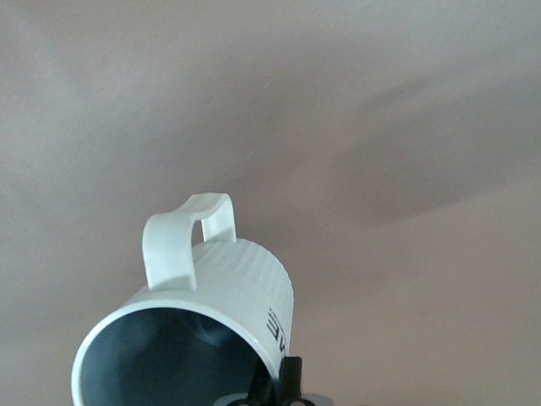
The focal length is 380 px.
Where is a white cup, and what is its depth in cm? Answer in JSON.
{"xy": [183, 345], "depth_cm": 20.2}
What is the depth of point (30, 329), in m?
0.452
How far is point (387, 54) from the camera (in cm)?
27.7
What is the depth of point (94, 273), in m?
0.403
